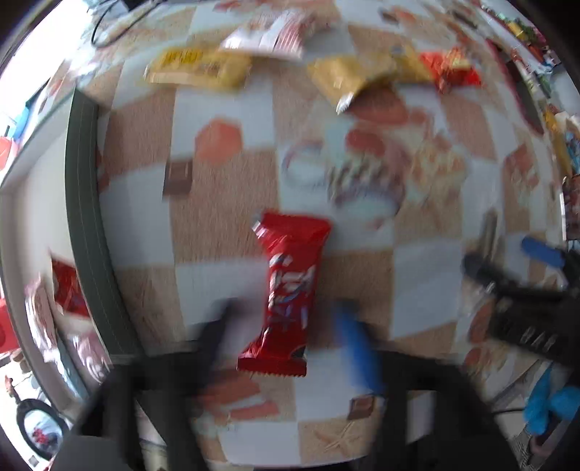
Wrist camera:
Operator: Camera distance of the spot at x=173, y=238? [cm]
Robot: 12.4
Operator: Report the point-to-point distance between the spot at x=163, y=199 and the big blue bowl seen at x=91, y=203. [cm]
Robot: No big blue bowl in this image.
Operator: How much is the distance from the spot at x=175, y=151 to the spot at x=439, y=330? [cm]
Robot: 22.4
